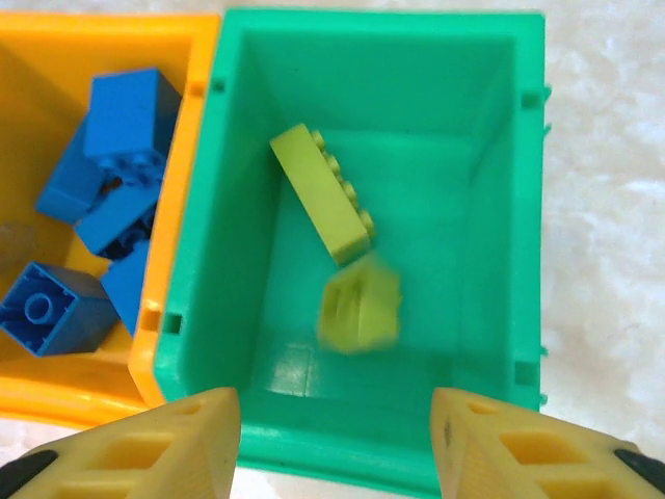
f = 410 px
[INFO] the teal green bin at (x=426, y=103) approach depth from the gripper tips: 12.3 centimeters
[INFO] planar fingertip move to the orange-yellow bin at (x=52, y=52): left: 12.7 centimeters / up: 7.5 centimeters
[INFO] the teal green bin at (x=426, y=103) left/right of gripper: right
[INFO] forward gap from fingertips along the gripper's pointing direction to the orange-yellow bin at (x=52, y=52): 13.7 centimeters
